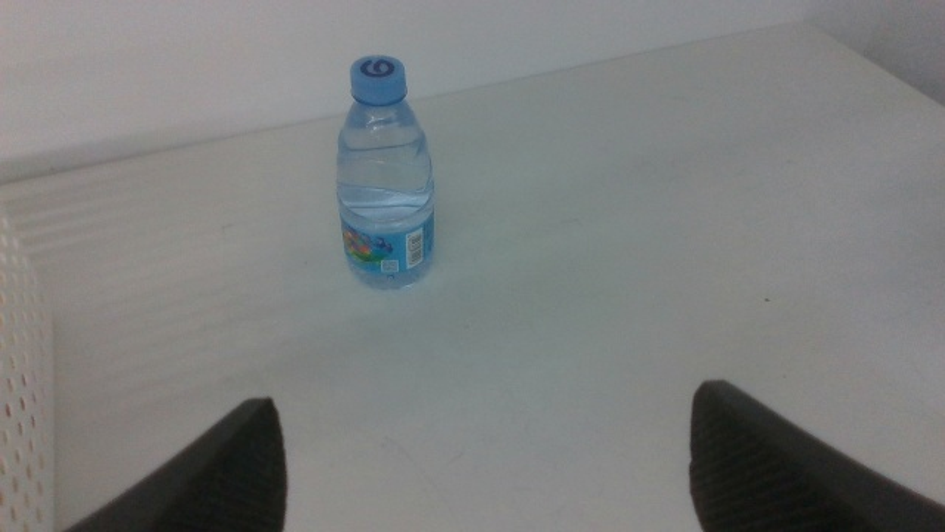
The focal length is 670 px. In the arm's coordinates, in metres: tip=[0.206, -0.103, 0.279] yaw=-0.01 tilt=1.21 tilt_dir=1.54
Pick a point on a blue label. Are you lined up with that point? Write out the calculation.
Blue label: at (387, 249)
Going straight down, the gripper lands: below the image
Offset right in the image ≈ -0.052 m
Offset up in the image ≈ 0.275 m
Image right, in the arm's axes = (cos(yaw), sin(yaw)) = (cos(-0.01), sin(-0.01)) = (1.000, -0.010)
Image up, in the arm's axes = (-sin(yaw), cos(yaw)) = (0.010, 1.000)
Move = offset right × image right + offset up × image up = -0.052 × (1.000, -0.010) + 0.275 × (0.010, 1.000) = (-0.049, 0.276) m
Goal = tip + move = (0.206, -0.103) + (-0.049, 0.276) = (0.157, 0.173) m
Length of the move = √((-0.049)² + 0.276²) = 0.280 m
Lined up (within 0.02 m)? 0.280 ≥ 0.02, so no
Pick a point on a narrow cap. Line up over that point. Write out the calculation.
Narrow cap: at (377, 70)
Going straight down, the gripper lands: below the image
Offset right in the image ≈ -0.053 m
Offset up in the image ≈ 0.304 m
Image right, in the arm's axes = (cos(yaw), sin(yaw)) = (cos(-0.01), sin(-0.01)) = (1.000, -0.010)
Image up, in the arm's axes = (-sin(yaw), cos(yaw)) = (0.010, 1.000)
Move = offset right × image right + offset up × image up = -0.053 × (1.000, -0.010) + 0.304 × (0.010, 1.000) = (-0.050, 0.305) m
Goal = tip + move = (0.206, -0.103) + (-0.050, 0.305) = (0.156, 0.202) m
Length of the move = √((-0.050)² + 0.305²) = 0.309 m
Lined up before the move (within 0.02 m)? 0.309 ≥ 0.02, so no
